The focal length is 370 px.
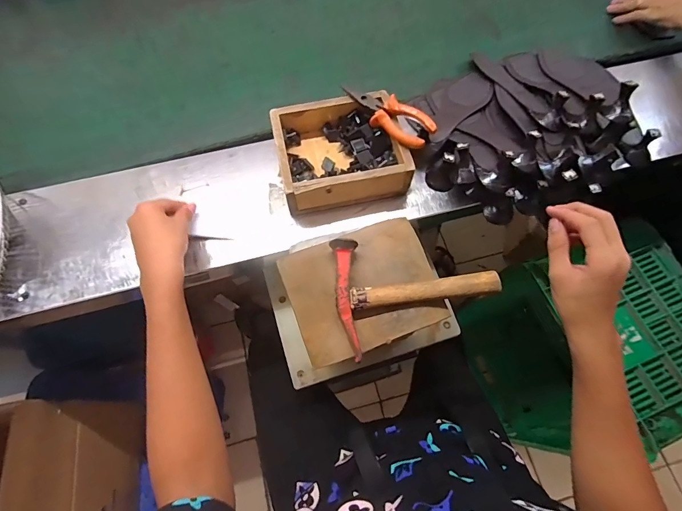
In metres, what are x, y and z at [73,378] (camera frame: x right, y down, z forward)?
(-0.726, 0.336, 1.006)

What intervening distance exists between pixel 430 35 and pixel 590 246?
0.519 meters

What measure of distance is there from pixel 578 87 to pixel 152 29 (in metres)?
0.778

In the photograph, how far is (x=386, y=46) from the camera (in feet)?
2.328

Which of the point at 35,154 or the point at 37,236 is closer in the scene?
the point at 37,236

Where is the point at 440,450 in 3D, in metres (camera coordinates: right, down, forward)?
(0.127, 0.248, 0.471)

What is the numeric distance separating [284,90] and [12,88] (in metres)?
0.504

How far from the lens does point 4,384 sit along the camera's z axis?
1176 mm

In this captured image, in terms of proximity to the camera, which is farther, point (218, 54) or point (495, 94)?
point (218, 54)

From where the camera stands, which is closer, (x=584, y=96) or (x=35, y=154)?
(x=584, y=96)

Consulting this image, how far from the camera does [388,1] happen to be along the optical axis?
2.465ft

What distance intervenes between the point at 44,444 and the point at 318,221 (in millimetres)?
568

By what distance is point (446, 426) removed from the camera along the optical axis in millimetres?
522

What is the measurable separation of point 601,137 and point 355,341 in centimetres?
47.2

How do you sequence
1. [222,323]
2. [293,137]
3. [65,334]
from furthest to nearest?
[222,323] > [65,334] > [293,137]

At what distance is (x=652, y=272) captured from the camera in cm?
76.0

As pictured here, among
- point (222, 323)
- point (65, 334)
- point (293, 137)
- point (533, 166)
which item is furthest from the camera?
point (222, 323)

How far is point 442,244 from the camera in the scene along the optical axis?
141.2 cm

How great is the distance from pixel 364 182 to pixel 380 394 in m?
0.891

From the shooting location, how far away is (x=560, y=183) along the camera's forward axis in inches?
20.18

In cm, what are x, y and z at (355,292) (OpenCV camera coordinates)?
(1.8, 4.5, 44.7)

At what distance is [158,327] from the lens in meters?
0.391

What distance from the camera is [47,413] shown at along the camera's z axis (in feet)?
1.988
